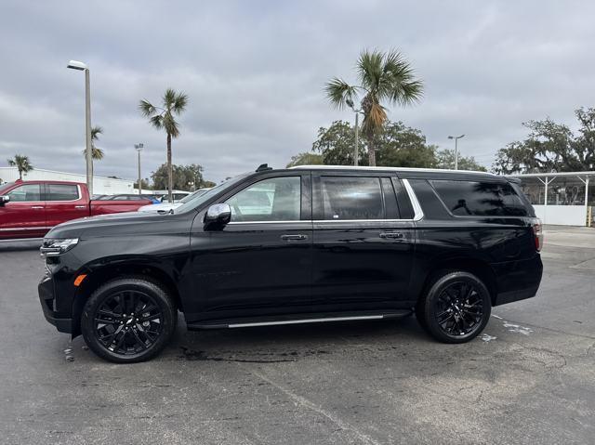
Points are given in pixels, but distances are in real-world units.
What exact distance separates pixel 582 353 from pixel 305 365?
2741 millimetres

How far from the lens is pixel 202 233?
156 inches

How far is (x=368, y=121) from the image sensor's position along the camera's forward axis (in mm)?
14977

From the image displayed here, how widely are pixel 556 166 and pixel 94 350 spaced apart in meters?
52.8

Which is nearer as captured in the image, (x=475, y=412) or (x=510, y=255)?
(x=475, y=412)

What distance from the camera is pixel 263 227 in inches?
161

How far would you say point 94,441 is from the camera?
9.02 ft

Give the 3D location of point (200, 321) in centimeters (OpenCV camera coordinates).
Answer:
(-88, 90, 403)

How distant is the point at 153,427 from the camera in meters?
2.92

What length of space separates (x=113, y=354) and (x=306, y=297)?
1771 mm

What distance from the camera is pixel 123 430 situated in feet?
9.46

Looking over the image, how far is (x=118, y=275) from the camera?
3.97 meters

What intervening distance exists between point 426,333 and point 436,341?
0.21 metres

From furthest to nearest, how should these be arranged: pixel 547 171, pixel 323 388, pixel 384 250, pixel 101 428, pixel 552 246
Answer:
pixel 547 171, pixel 552 246, pixel 384 250, pixel 323 388, pixel 101 428

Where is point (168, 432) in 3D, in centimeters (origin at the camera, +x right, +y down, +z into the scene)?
(-83, 135, 287)

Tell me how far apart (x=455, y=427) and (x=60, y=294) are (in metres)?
3.26

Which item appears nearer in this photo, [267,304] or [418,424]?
[418,424]

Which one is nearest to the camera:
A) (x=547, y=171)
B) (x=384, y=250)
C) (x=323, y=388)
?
(x=323, y=388)

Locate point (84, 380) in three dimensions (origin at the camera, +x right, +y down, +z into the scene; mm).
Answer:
(-1732, 1283, 3631)

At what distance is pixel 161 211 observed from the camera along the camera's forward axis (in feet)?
14.8

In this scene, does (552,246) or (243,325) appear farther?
(552,246)

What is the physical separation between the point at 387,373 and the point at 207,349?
173cm

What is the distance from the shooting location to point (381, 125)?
14898mm
